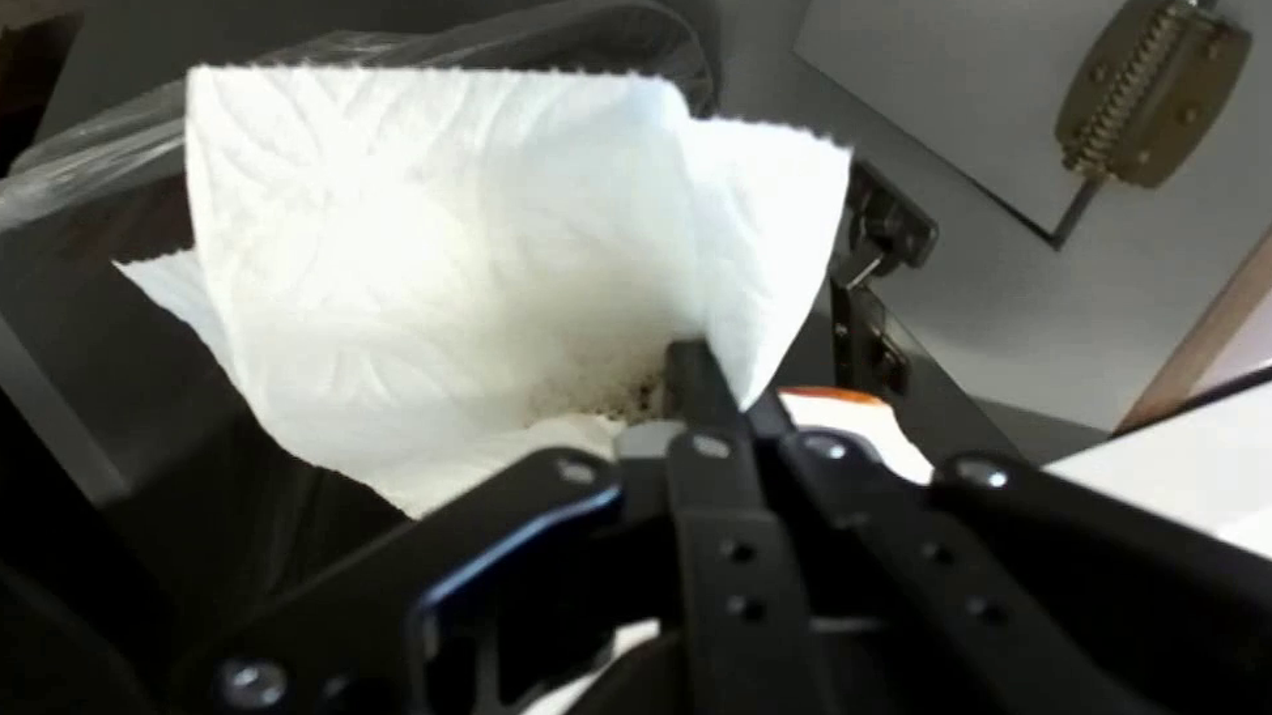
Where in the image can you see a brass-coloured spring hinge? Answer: [1151, 89]
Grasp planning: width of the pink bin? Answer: can't see any pink bin
